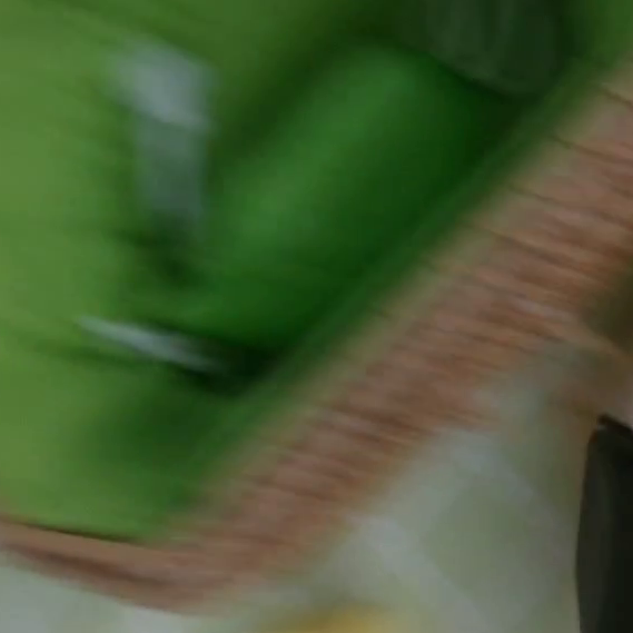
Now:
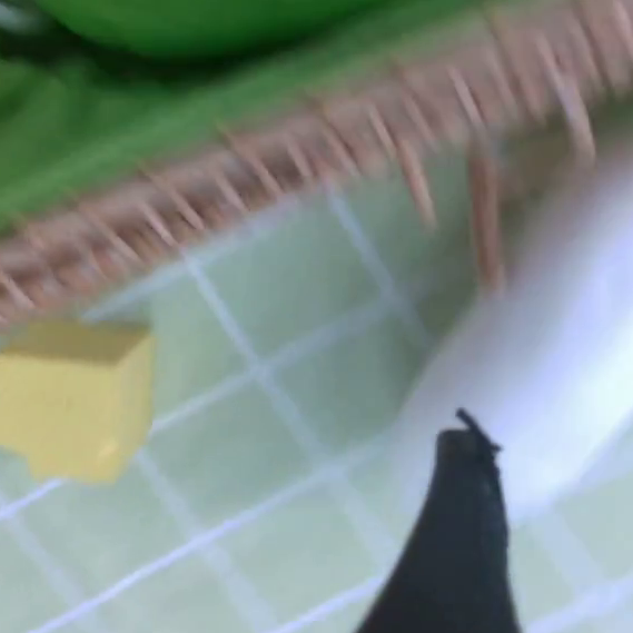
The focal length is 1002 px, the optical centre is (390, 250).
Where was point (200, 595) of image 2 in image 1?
out of view
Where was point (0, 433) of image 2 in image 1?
out of view
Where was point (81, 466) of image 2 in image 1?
out of view
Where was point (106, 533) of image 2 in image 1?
out of view
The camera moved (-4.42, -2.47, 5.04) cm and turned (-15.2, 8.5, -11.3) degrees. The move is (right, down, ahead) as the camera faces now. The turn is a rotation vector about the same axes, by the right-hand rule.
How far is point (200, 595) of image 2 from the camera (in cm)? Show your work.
In image 1: out of view, so can't triangulate
Depth by eye ≈ 31.8 cm
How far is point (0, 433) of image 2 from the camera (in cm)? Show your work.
In image 1: out of view, so can't triangulate
Depth by eye ≈ 27.2 cm
